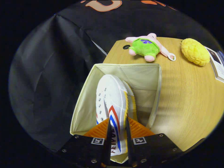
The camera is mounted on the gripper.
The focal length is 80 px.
Which lies at the greater depth: the surface at (118,74) or the surface at (113,44)? surface at (113,44)
Of the two, the surface at (89,109) and the surface at (162,43), which is closest to the camera? surface at (89,109)
The surface at (128,73) — depth? Measure in centimetres. Number only. 23
